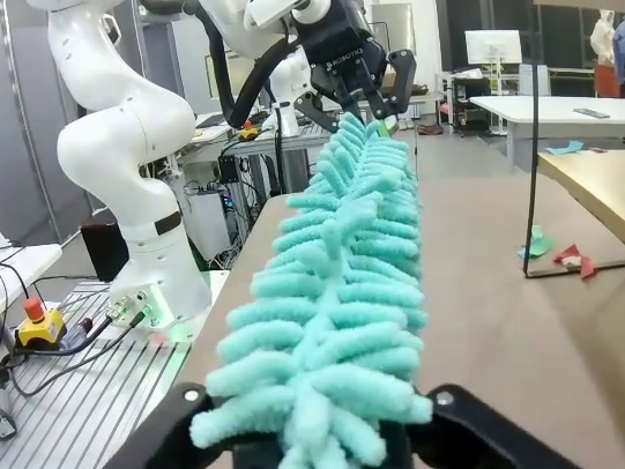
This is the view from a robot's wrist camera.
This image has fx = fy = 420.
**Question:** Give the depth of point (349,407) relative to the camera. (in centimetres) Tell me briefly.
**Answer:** Along the camera's viewing axis, point (349,407) is 8.8 centimetres out.

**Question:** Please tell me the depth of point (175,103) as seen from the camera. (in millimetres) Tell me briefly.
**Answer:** From the lens, point (175,103) is about 670 millimetres away.

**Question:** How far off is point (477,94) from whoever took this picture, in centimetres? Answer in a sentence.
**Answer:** From the viewpoint of this photo, point (477,94) is 480.7 centimetres away.

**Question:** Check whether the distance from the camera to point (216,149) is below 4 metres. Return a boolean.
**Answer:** True

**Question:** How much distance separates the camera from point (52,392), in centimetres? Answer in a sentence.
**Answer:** Relative to the camera, point (52,392) sits at a depth of 57.7 centimetres.

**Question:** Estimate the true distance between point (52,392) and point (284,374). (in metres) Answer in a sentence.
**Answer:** Measured point to point, point (52,392) and point (284,374) are 0.693 metres apart.

